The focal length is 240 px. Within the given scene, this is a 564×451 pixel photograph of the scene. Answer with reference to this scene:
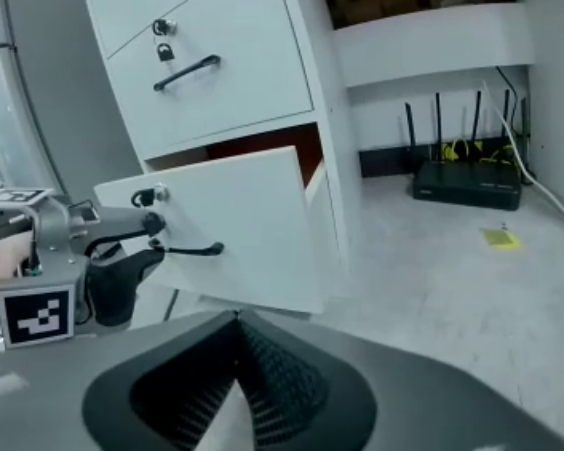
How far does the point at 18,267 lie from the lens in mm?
110

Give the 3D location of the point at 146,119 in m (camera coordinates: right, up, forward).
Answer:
(-0.207, 0.162, 0.310)

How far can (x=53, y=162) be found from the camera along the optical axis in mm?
441

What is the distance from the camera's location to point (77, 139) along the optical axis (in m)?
0.494

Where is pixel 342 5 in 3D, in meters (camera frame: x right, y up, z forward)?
(0.204, 0.619, 0.531)

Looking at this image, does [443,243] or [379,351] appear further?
[443,243]

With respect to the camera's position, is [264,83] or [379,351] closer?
[379,351]

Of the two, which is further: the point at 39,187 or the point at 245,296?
the point at 39,187

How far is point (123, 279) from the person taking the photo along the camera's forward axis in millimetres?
211

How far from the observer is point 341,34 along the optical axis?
1.584 ft

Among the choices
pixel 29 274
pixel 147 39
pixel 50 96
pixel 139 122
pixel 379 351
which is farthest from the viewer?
pixel 50 96

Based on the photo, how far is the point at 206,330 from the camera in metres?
0.088

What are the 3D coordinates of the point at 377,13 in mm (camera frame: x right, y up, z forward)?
(300, 580, 522)

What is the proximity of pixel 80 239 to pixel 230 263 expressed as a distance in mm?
155

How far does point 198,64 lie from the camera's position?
9.02 inches

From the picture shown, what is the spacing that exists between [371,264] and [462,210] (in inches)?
10.24

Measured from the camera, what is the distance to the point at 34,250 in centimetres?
12.1

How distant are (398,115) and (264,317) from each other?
27.94 inches

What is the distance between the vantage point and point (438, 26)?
0.410 metres

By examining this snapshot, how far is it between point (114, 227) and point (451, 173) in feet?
2.271

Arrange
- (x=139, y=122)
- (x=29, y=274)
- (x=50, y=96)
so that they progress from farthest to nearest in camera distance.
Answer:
(x=50, y=96)
(x=139, y=122)
(x=29, y=274)

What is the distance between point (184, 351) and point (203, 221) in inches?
7.26

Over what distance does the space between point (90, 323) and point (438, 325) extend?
40.1 cm
